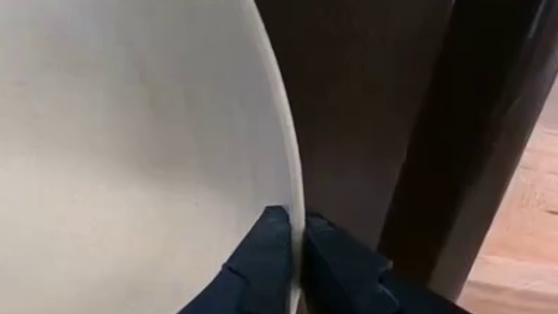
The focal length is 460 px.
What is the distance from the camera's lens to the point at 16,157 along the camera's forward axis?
14.5cm

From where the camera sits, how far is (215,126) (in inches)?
4.92

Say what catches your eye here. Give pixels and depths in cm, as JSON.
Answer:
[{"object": "tray", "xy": [361, 61], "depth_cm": 12.8}]

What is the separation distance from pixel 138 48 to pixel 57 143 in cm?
4.4

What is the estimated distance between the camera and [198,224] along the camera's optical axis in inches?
5.51

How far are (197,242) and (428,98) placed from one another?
80 millimetres

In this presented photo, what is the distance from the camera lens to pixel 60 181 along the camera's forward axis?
0.480ft

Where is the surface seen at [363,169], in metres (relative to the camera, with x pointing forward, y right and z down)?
(0.142, 0.025, 0.004)

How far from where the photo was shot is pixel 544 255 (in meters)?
0.16

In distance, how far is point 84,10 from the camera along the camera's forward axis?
0.403 feet

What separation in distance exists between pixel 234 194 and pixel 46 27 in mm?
72

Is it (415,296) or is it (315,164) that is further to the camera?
(315,164)

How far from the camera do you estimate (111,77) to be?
0.13 meters

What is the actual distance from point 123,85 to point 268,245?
7.3 centimetres

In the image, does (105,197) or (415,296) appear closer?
(415,296)

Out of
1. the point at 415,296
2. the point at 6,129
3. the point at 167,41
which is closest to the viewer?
the point at 415,296

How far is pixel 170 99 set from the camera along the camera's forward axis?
128mm

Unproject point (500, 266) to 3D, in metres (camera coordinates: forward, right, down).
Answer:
(0.159, 0.074, 0.037)
